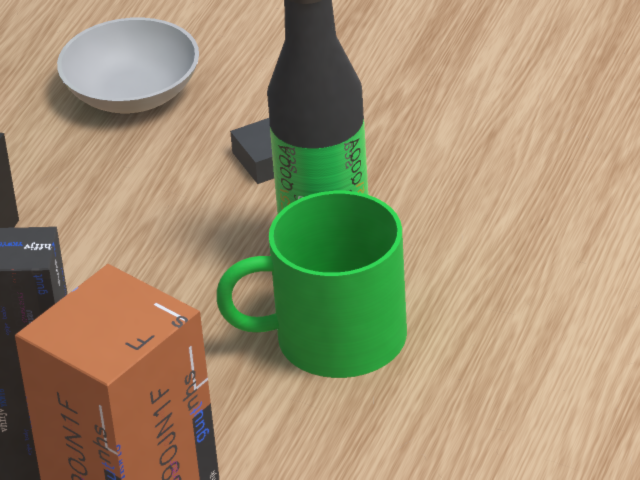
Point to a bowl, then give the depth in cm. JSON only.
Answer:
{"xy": [128, 64], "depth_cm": 184.6}

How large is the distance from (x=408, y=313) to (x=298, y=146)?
0.136m

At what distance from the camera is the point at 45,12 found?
6.276 ft

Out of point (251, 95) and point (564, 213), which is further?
point (251, 95)

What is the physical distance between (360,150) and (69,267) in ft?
0.730

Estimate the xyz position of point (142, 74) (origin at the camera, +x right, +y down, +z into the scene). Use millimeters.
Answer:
(-129, -121, 1837)

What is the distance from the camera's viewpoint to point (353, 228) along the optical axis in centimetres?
160.5

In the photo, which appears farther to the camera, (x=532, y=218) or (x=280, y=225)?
(x=532, y=218)

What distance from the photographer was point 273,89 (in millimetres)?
1572

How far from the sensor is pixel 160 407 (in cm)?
135.7

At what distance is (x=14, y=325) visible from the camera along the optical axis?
4.704 feet

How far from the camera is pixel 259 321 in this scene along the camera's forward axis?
5.213 ft

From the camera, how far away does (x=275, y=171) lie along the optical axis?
5.289ft

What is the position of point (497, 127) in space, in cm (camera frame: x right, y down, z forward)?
(12.5, -7.9, 177.0)

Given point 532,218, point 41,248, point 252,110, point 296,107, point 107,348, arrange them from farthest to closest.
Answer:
1. point 252,110
2. point 532,218
3. point 296,107
4. point 41,248
5. point 107,348

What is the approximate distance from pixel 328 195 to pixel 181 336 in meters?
0.267

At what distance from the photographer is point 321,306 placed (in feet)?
5.068

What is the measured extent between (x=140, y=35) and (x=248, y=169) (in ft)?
0.548
